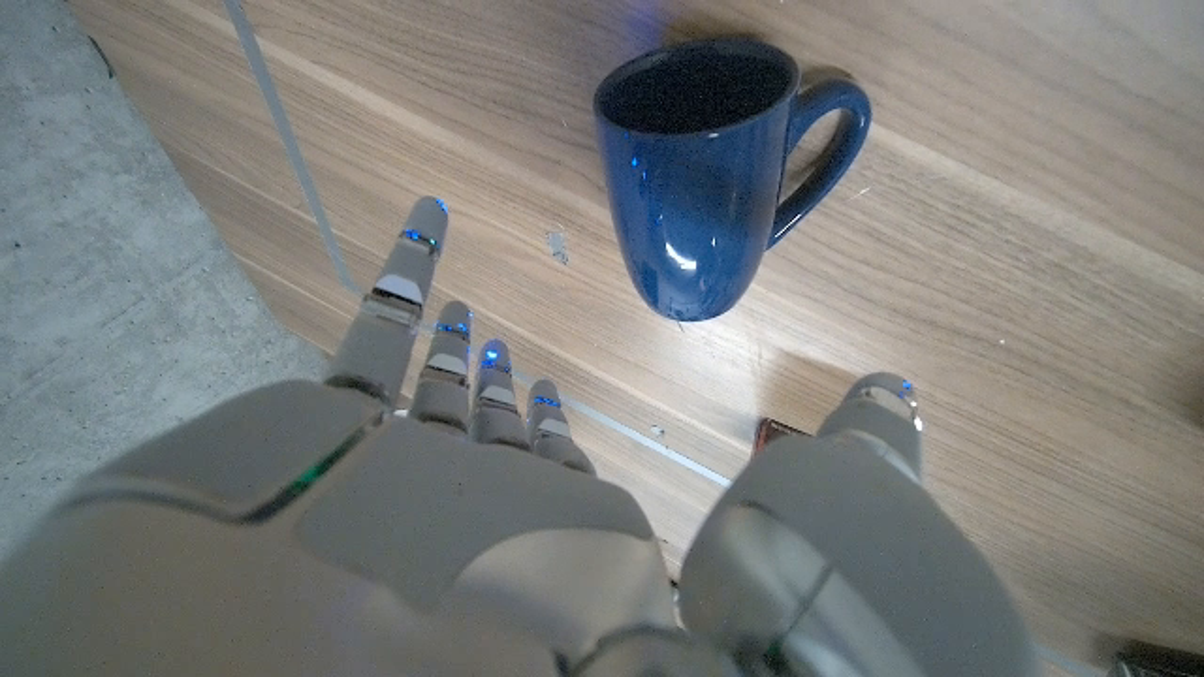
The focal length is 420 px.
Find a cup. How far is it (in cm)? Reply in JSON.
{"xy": [713, 166], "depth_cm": 15.8}
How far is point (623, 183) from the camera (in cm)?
18.2
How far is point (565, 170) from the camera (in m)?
0.279
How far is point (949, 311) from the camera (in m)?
0.237
